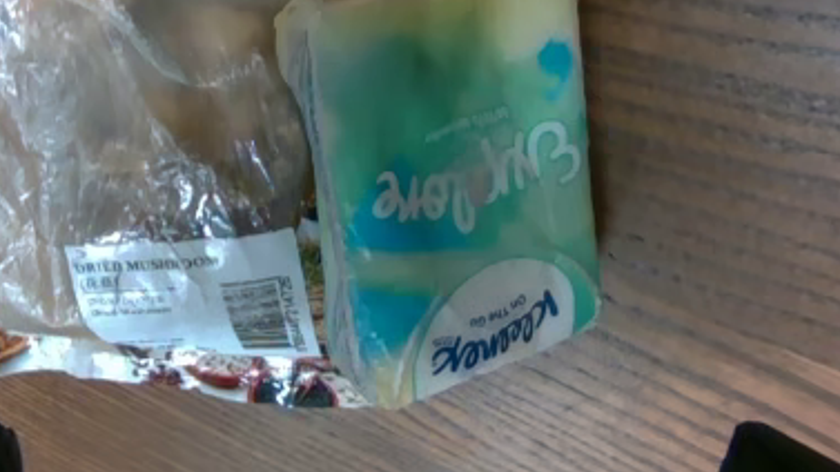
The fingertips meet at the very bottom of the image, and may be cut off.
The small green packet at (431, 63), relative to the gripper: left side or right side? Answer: right
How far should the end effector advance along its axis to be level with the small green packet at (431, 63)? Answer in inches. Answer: 1.7
